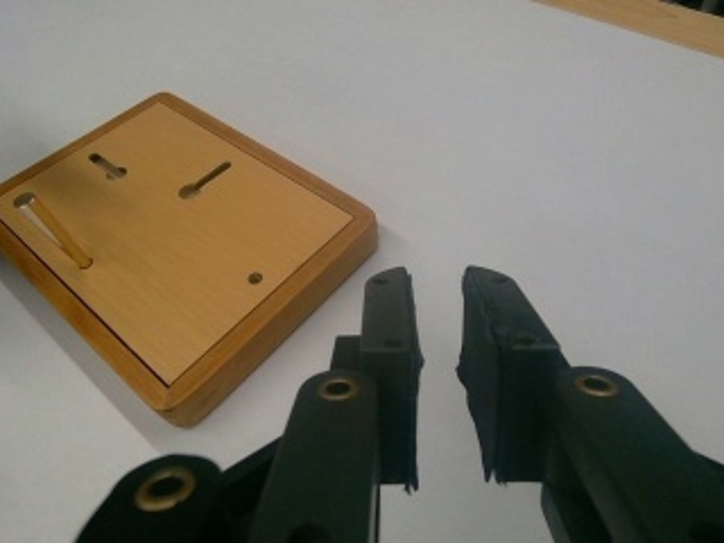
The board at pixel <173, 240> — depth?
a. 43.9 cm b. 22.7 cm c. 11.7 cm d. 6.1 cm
b
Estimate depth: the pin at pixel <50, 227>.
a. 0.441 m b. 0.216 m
b
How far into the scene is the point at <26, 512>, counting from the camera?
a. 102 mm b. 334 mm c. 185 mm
c
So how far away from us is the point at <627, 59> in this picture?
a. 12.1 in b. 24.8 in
a
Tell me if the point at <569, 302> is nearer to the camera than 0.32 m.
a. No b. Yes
b
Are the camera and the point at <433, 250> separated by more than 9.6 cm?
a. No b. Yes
b
